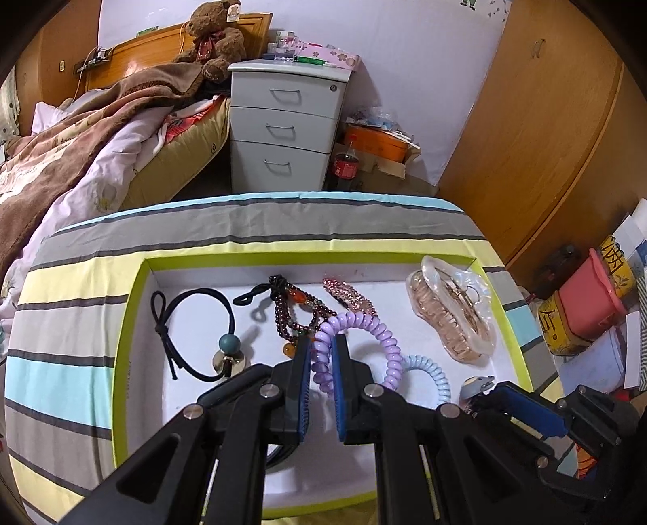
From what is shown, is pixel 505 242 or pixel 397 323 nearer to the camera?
pixel 397 323

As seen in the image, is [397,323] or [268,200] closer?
[397,323]

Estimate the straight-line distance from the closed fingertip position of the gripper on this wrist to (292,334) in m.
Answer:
0.032

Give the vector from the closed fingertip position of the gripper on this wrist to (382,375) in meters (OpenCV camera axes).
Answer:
(0.042, 0.031, 0.025)

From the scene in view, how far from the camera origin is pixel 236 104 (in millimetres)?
677

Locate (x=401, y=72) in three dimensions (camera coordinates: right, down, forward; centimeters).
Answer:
(38.6, -97.3, 83.0)

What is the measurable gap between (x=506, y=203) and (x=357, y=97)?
2.745 feet

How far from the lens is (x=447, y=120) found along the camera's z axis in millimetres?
966

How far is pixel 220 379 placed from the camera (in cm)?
13.5

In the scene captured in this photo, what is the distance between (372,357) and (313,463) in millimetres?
81

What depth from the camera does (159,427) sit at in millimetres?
106

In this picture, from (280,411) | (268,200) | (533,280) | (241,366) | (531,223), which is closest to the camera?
(280,411)

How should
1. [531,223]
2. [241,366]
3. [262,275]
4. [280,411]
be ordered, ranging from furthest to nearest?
[531,223]
[262,275]
[241,366]
[280,411]

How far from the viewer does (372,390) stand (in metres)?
0.077

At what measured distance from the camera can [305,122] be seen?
2.387 ft

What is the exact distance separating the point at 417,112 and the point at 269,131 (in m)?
0.767

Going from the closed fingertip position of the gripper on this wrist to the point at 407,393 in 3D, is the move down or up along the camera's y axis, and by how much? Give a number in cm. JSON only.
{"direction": "down", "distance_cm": 4.5}

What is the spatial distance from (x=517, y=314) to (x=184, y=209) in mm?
379

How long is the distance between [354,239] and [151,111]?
0.735 m

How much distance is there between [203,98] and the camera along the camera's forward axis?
0.680 metres

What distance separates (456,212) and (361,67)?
1041mm

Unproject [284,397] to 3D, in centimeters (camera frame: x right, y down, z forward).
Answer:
(-1.2, 4.2, 7.9)

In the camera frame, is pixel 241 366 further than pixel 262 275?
No

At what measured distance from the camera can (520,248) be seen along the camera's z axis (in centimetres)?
55.4

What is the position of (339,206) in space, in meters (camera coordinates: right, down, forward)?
(0.020, -0.076, 0.257)

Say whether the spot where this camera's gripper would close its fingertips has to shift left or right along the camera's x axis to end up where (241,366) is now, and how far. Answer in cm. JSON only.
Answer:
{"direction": "left", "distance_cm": 4.8}

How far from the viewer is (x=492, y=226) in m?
0.697
